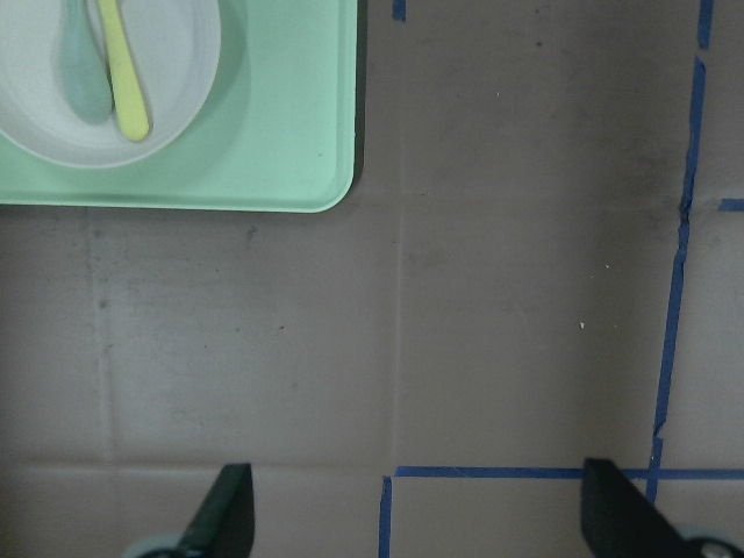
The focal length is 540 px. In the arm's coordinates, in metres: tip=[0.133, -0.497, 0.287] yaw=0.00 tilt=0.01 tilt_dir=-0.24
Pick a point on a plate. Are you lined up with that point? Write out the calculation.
Plate: pixel (174, 35)
Where the gripper would land: (388, 313)
Offset right in the picture ~ -0.157 m
Offset up in the picture ~ 0.221 m
Picture right, in the arm's axes = (cos(yaw), sin(yaw)) = (cos(0.00), sin(0.00)) = (1.000, 0.000)
Picture up, in the arm's axes = (-sin(yaw), cos(yaw)) = (0.000, 1.000)
Move = offset right * picture right + offset up * picture up = -0.157 * (1.000, 0.000) + 0.221 * (0.000, 1.000) = (-0.157, 0.221) m
Target = tip + move = (0.133, -0.497) + (-0.157, 0.221) = (-0.024, -0.276) m
Length of the move = sqrt((-0.157)**2 + 0.221**2) = 0.271 m
Lined up (within 0.02 m)? 0.271 >= 0.02, so no
